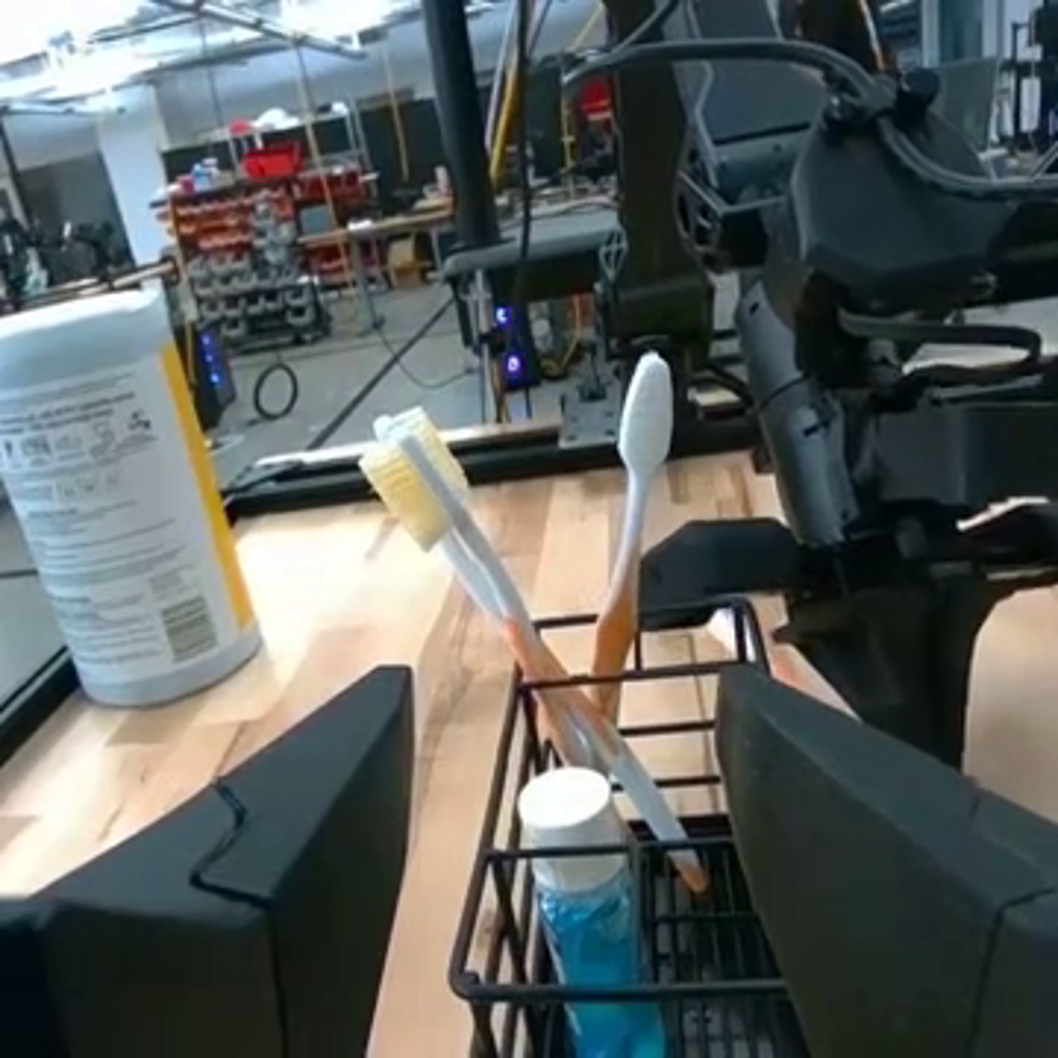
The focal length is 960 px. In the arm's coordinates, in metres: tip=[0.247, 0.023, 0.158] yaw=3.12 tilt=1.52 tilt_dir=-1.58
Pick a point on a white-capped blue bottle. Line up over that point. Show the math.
White-capped blue bottle: at (565, 806)
Spot straight below the gripper: below the picture
Gap right in the picture ≈ -0.007 m
Gap up in the picture ≈ 0.097 m
Picture right, in the arm's axes = (cos(yaw), sin(yaw)) = (cos(3.12), sin(3.12)) = (-1.000, 0.022)
Picture up, in the arm's axes = (-sin(yaw), cos(yaw)) = (-0.022, -1.000)
Move = gap right × picture right + gap up × picture up = -0.007 × (-1.000, 0.022) + 0.097 × (-0.022, -1.000) = (0.005, -0.097) m
Goal = tip + move = (0.247, 0.023) + (0.005, -0.097) = (0.252, -0.074) m
Length of the move = √(0.005² + (-0.097)²) = 0.097 m
Lined up before the move (within 0.02 m)? 0.097 ≥ 0.02, so no
